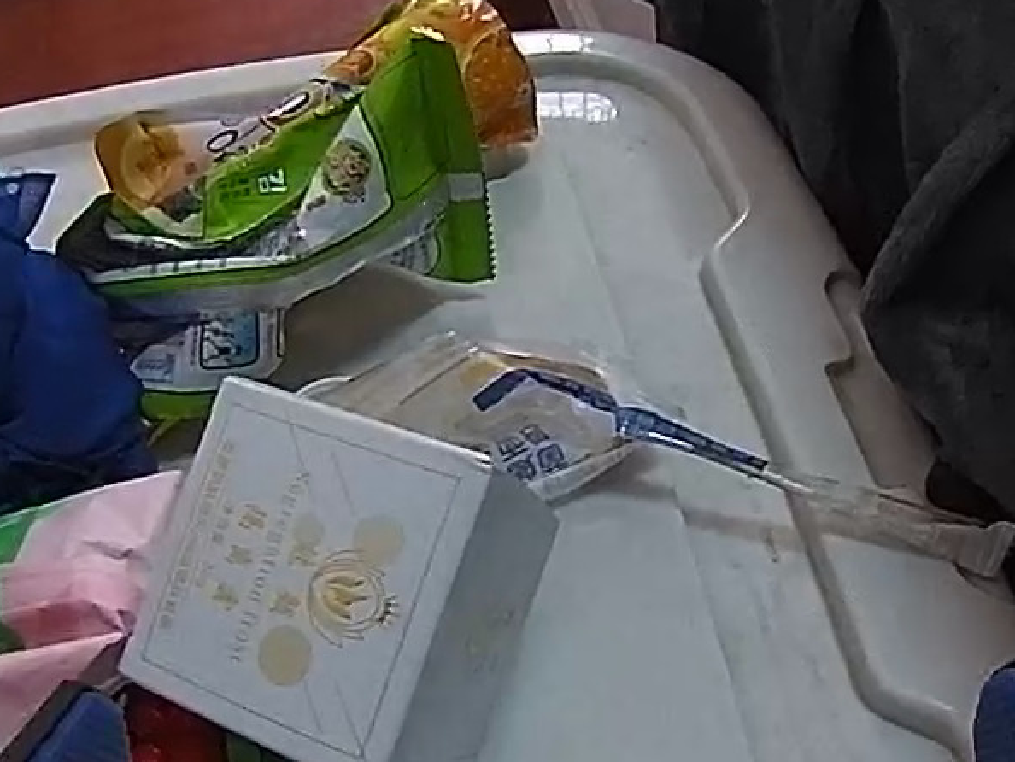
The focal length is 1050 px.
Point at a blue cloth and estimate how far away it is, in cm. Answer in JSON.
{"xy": [14, 400], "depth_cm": 24.3}
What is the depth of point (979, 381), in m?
0.266
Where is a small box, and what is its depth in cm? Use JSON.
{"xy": [347, 578], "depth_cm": 18.5}
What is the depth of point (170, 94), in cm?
39.9
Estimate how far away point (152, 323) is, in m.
0.284
